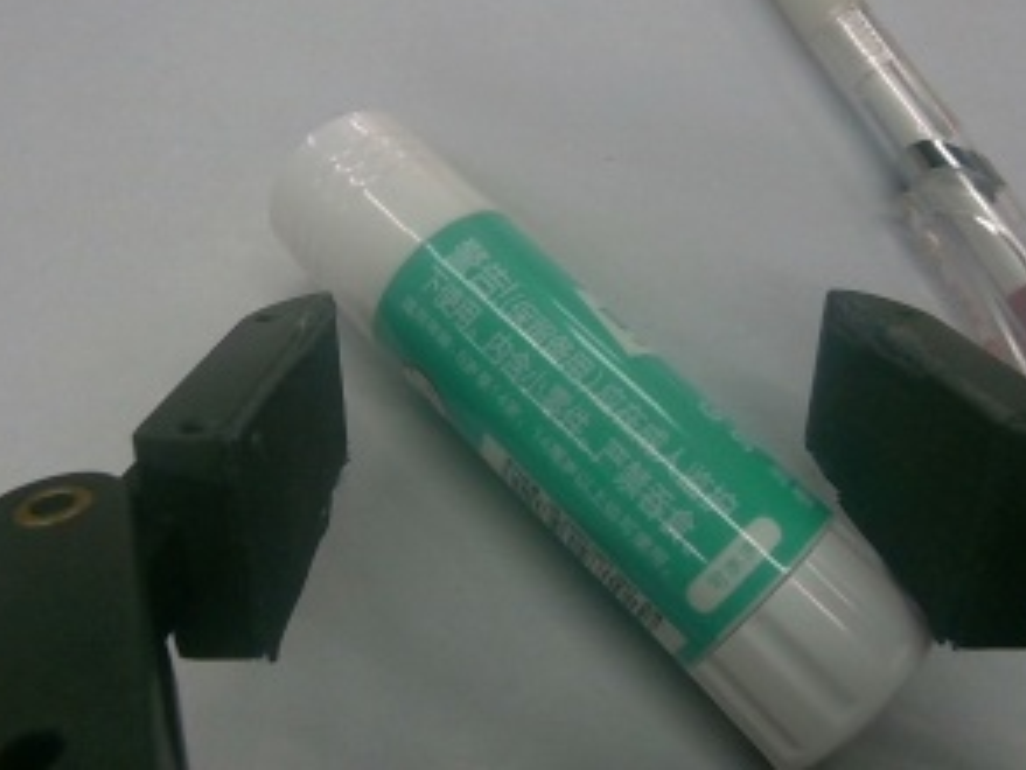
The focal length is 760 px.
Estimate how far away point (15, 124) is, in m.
0.141
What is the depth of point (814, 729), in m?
0.076
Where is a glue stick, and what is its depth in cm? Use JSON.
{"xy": [723, 554], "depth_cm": 8.0}
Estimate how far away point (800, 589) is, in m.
0.078
